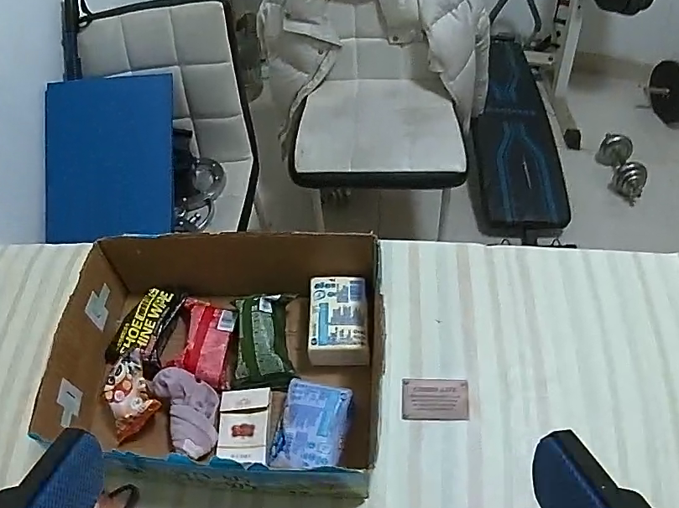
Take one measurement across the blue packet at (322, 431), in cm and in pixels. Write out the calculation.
Actual size ≈ 6.3 cm
Edges: (282, 421), (344, 437)
Size in pixels = √((344 − 282)² + (437 − 421)²) = 64 px
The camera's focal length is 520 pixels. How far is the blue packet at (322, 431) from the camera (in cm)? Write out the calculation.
Depth = focal length × actual size ÷ size in pixels = 520 × 6.3 ÷ 64 = 51.2 cm
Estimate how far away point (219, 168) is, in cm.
119.5
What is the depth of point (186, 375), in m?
0.529
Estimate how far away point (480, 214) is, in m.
1.586
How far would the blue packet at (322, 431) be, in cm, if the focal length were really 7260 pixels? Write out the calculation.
Depth = focal length × actual size ÷ size in pixels = 7260 × 6.3 ÷ 64 = 714.7 cm
